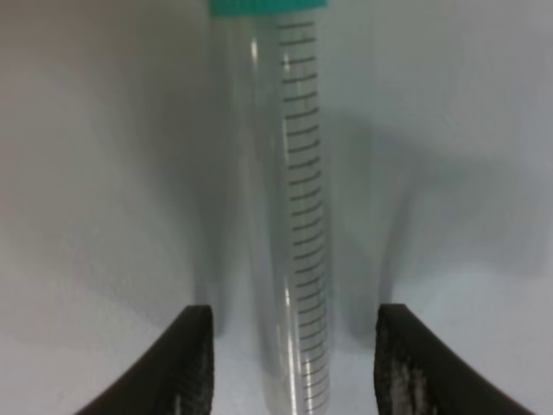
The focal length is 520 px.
The range from the camera to the test tube at 289,216 is 12cm.
Taking depth into account, the surface at 34,304 and the test tube at 289,216 are 7cm apart.
Going straight from the surface at 255,147 to the surface at 20,148 covers 5cm.
From the look of it, the surface at 192,200 is 12cm from the camera.
